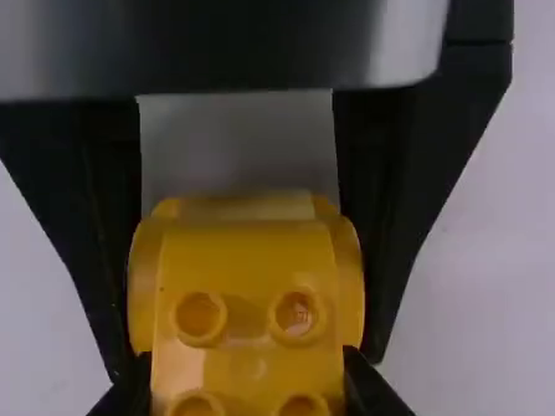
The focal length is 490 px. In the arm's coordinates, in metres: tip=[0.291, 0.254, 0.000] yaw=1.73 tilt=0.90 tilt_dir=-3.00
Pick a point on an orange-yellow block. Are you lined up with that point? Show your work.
Orange-yellow block: pixel (246, 297)
Where the gripper would land if lowered vertically: (253, 376)
Gap right in the image ≈ -0.001 m
Gap up in the image ≈ 0.011 m
Image right, in the arm's axes = (cos(yaw), sin(yaw)) = (cos(1.73), sin(1.73)) = (-0.159, 0.987)
Image up, in the arm's axes = (-sin(yaw), cos(yaw)) = (-0.987, -0.159)
Move = gap right × image right + gap up × image up = -0.001 × (-0.159, 0.987) + 0.011 × (-0.987, -0.159) = (-0.011, -0.003) m
Goal = tip + move = (0.291, 0.254) + (-0.011, -0.003) = (0.280, 0.251) m
Length of the move = √((-0.011)² + (-0.003)²) = 0.011 m
Lined up (within 0.02 m)? 0.011 < 0.02, so yes
